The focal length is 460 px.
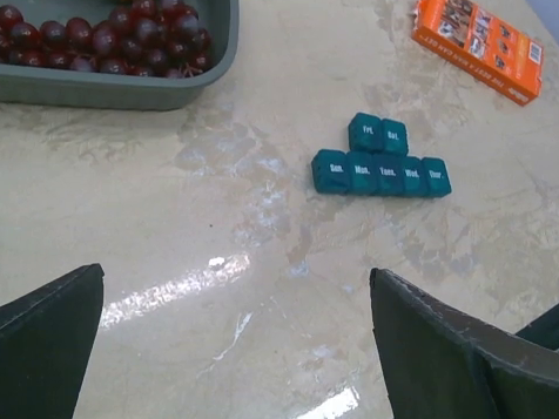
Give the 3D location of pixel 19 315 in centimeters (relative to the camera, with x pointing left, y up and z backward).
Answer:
(5.7, -2.3, -9.7)

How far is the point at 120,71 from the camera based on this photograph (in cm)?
35.0

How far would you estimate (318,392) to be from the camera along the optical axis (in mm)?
363

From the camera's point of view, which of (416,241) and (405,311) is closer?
(405,311)

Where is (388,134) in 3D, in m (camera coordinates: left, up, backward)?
(-0.108, 0.075, -0.463)

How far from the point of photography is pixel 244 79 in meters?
0.46

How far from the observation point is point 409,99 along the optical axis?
529 mm

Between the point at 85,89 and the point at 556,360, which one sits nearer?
the point at 556,360

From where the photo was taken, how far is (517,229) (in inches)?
20.06

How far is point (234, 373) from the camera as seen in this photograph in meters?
0.34

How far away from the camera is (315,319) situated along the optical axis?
1.262ft

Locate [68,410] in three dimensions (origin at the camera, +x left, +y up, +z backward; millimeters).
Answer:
(56, -53, -119)

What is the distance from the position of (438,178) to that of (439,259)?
3.16 inches

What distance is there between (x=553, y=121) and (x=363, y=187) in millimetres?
350

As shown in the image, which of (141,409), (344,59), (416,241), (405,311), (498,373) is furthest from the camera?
(344,59)

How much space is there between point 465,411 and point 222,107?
385 millimetres

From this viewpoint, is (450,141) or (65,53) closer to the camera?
(65,53)

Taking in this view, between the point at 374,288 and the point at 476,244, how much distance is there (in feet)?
1.24

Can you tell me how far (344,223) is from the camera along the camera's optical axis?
0.43 m

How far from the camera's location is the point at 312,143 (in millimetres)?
455

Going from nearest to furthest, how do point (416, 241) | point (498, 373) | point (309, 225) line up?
point (498, 373)
point (309, 225)
point (416, 241)

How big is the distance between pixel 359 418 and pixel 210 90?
0.32m

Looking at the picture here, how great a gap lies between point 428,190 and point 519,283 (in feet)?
0.47
